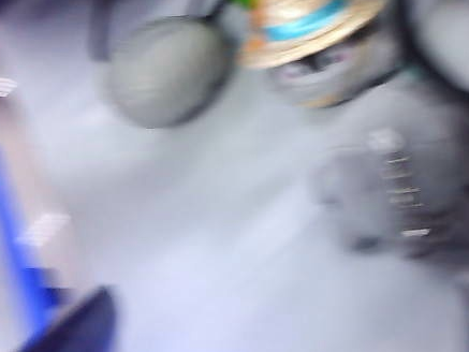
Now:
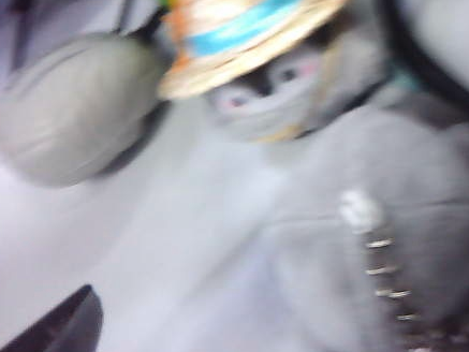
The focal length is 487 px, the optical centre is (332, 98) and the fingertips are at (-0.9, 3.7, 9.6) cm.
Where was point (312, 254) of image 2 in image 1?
[353, 167]
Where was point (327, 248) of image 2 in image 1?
[365, 162]
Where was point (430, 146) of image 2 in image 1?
[433, 109]
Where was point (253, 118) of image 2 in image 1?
[304, 87]
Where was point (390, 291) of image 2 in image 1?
[406, 188]
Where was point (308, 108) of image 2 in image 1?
[344, 84]
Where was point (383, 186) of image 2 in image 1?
[404, 127]
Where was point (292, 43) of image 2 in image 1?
[341, 38]
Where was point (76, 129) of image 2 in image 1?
[176, 84]
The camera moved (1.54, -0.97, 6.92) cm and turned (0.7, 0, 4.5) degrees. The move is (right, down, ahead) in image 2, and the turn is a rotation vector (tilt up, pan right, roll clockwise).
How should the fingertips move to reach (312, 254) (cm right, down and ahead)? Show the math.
In image 1: (353, 167)
Lens distortion: small
Corrected for the turn = (353, 167) rotated by (-0.7, 0, -4.5) degrees = (359, 171)
Parallax in y = 171 - 254 = -83 px
Pixels from centre = 171 - 98 = 73 px
Depth = (focal length * move down - pixels from centre * move ahead) / parallax = (487 * (-0.97) - 73 * 6.92) / (-83) = (-472.39 - 505.16) / (-83) = -977.55 / (-83) = 11.8 cm
Right of the camera = (x - centre x) * depth / focal length = (312 - 332) * 11.8 / 487 = -0.5 cm
Down from the camera = (y - centre y) * depth / focal length = (254 - 98) * 11.8 / 487 = 3.8 cm
Offset = (right, down, depth) - fingertips = (-0.5, 3.8, 11.8) - (-0.9, 3.7, 9.6) = (0.4, 0.1, 2.2) cm
Between the fingers? no
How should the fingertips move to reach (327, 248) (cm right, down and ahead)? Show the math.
In image 1: (365, 162)
Lens distortion: small
Corrected for the turn = (365, 162) rotated by (-0.7, 0, -4.5) degrees = (370, 165)
Parallax in y = 165 - 248 = -83 px
Pixels from centre = 165 - 98 = 67 px
Depth = (focal length * move down - pixels from centre * move ahead) / parallax = (487 * (-0.97) - 67 * 6.92) / (-83) = (-472.39 - 463.64) / (-83) = -936.03 / (-83) = 11.3 cm
Right of the camera = (x - centre x) * depth / focal length = (327 - 332) * 11.3 / 487 = -0.1 cm
Down from the camera = (y - centre y) * depth / focal length = (248 - 98) * 11.3 / 487 = 3.5 cm
Offset = (right, down, depth) - fingertips = (-0.1, 3.5, 11.3) - (-0.9, 3.7, 9.6) = (0.8, -0.2, 1.7) cm
Between the fingers? no
